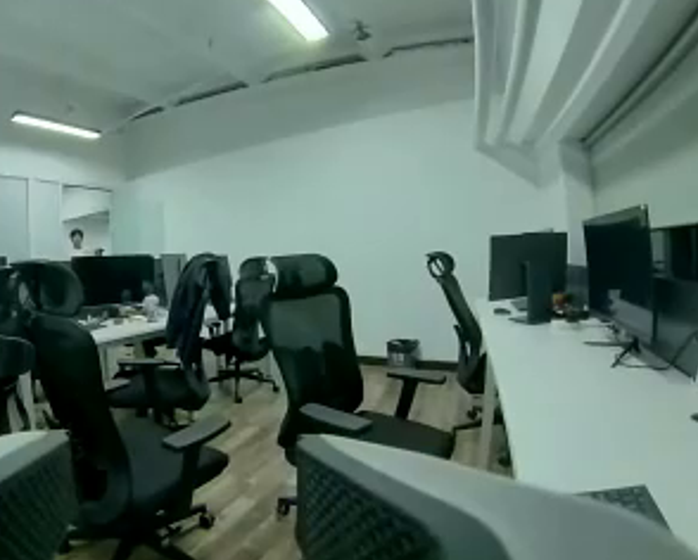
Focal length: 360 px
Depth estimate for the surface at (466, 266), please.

Depth: 361.5 cm.

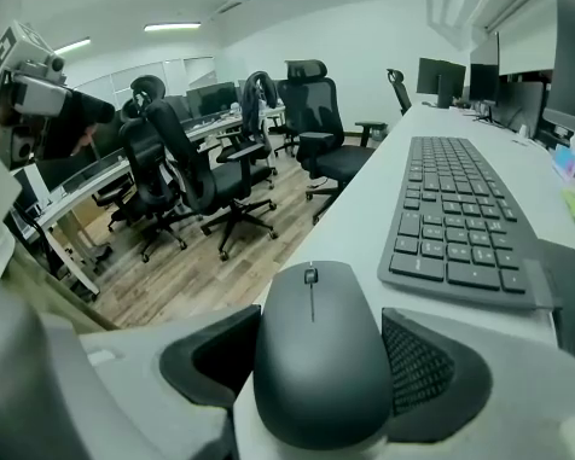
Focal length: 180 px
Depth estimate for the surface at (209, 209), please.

Depth: 110.1 cm.

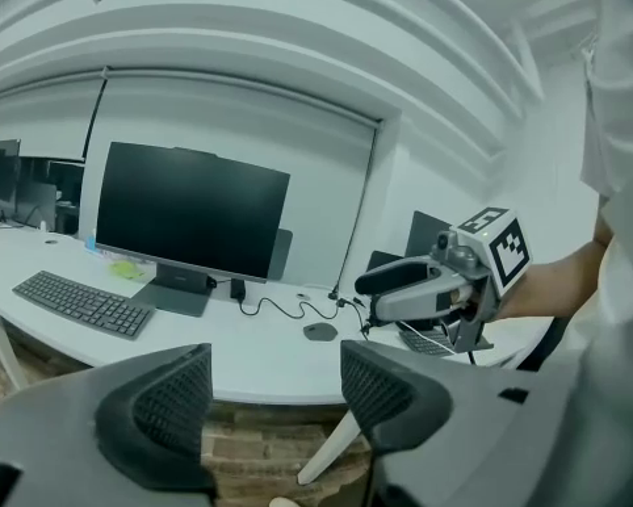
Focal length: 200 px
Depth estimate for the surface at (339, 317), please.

Depth: 74.1 cm.

